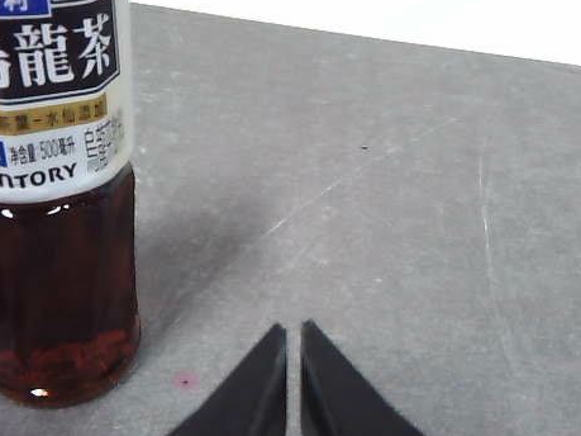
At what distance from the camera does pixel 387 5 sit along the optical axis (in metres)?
0.66

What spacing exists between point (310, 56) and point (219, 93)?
0.492 ft

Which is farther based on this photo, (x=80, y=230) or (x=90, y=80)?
(x=80, y=230)

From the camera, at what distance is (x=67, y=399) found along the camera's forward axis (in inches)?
8.94

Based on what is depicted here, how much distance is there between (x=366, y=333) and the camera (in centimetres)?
28.6

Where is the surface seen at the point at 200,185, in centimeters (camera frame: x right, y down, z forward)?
(-5.9, -2.1, 37.2)

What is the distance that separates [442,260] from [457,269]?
0.034 ft

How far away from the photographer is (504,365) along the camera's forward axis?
0.922 ft

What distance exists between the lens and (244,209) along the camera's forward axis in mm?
358

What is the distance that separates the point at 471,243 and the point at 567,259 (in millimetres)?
61

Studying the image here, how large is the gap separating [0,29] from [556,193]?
39.2cm

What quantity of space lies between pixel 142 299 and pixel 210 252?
0.05 m

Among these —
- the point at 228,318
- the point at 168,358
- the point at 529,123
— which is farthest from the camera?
the point at 529,123

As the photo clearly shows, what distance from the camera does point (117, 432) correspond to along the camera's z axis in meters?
0.23

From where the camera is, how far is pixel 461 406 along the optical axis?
25.8cm

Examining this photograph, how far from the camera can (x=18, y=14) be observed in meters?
0.14

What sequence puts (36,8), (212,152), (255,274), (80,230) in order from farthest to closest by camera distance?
1. (212,152)
2. (255,274)
3. (80,230)
4. (36,8)

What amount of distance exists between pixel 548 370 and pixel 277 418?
0.23 metres

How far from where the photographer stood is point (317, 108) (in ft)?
1.63

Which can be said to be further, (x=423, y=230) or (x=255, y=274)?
(x=423, y=230)

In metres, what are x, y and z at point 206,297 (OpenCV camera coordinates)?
(-0.043, 0.040, 0.292)

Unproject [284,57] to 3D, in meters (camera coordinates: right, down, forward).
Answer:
(-0.007, -0.166, 0.586)

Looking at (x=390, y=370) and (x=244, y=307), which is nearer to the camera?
(x=390, y=370)
